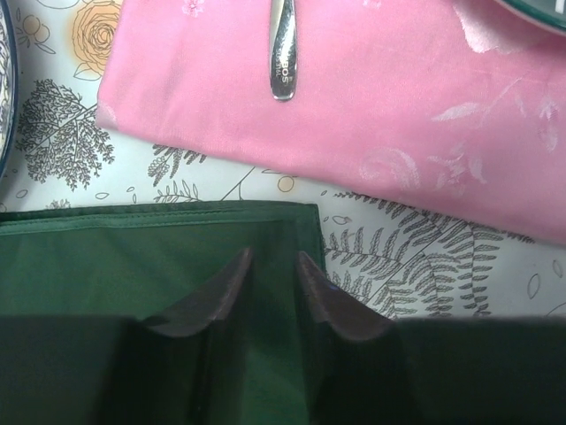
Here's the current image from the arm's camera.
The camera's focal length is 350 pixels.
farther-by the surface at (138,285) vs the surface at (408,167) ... 33 millimetres
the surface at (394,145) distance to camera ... 163 millimetres
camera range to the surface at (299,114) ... 170 millimetres
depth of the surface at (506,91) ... 156 millimetres
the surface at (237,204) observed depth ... 183 millimetres
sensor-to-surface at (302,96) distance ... 169 millimetres
